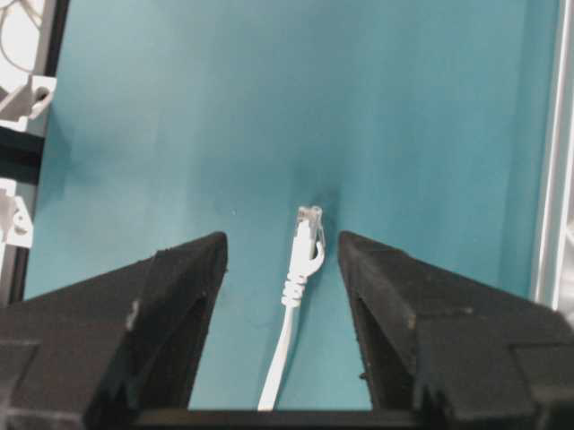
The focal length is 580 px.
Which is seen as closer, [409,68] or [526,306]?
[526,306]

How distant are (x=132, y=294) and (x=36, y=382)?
25mm

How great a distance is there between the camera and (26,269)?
0.26 metres

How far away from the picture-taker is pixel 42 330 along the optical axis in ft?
0.27

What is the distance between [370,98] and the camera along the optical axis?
0.780 feet

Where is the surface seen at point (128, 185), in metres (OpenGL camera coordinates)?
(-0.066, 0.016, -0.250)

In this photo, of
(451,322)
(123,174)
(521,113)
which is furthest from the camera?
(123,174)

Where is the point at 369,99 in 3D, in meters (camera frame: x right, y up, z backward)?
(0.035, 0.050, -0.238)

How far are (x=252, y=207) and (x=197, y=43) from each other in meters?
0.07

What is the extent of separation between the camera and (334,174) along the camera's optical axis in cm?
23.8

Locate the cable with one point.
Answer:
[288,323]

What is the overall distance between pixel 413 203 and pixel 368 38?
71 millimetres

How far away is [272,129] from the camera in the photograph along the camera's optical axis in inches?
9.57

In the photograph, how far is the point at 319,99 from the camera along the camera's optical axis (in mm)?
241

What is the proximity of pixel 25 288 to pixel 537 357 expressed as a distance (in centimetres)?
22.9

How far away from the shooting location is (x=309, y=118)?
0.24m

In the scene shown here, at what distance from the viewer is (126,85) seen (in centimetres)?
25.3

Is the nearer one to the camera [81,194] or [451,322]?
[451,322]
